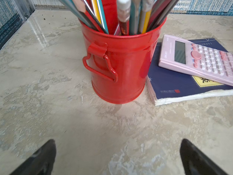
The axial distance from the jaws to the notebook @ (178, 84) is 10.5 centimetres.
The sideways correction needed to align the end effector with the calculator @ (207, 61) is 15.7 centimetres to the right.
The approach depth from the fingertips to the calculator @ (207, 61) is about 13.6 centimetres.
